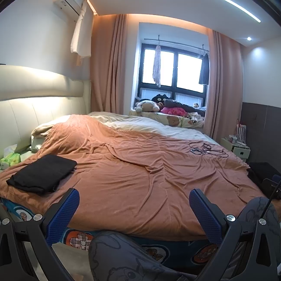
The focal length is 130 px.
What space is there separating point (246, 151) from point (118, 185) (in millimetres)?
1839

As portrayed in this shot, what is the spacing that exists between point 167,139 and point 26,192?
3.626 ft

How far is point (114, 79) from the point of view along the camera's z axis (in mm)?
1710

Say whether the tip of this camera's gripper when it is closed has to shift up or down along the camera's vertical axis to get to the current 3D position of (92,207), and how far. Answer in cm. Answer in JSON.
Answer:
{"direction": "down", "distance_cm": 17.3}

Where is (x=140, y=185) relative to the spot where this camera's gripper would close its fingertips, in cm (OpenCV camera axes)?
(0.7, 14.5, 41.0)

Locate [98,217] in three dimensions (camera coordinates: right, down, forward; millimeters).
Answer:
(-125, 230, 340)

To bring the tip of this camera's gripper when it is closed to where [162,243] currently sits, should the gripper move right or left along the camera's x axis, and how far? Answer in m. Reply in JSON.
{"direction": "right", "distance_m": 0.086}

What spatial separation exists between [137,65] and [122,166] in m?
1.998

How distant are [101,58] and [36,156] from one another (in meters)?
1.595

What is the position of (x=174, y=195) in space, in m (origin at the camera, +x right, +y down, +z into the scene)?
(0.138, 0.219, 0.493)

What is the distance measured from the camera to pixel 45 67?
2.842ft

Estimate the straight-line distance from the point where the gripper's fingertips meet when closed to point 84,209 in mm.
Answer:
335

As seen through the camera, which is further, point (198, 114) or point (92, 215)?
point (198, 114)

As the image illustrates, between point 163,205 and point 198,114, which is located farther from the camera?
point 198,114

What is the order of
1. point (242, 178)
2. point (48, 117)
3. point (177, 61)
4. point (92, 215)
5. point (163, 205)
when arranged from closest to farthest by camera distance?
point (92, 215) → point (163, 205) → point (242, 178) → point (48, 117) → point (177, 61)

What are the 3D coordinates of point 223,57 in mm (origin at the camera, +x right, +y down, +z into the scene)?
(1280, -1275, 1443)

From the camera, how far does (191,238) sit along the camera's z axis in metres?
0.332

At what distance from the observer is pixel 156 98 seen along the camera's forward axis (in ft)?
7.835

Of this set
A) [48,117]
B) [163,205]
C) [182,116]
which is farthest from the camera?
[182,116]

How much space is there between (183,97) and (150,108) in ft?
3.429

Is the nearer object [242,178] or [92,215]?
[92,215]

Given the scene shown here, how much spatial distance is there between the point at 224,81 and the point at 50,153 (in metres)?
2.213

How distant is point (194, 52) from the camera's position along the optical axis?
208.7 cm

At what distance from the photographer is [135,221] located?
0.349m

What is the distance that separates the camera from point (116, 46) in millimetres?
1541

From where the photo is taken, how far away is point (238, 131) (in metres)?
1.643

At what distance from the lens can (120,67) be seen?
5.549ft
